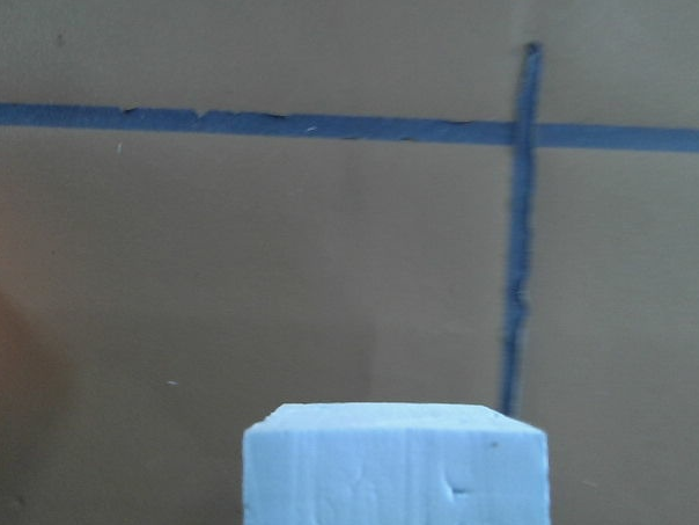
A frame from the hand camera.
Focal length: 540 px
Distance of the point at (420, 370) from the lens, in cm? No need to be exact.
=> 22 cm.
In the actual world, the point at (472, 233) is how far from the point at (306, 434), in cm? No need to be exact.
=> 13 cm.
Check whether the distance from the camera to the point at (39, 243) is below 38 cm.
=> Yep.
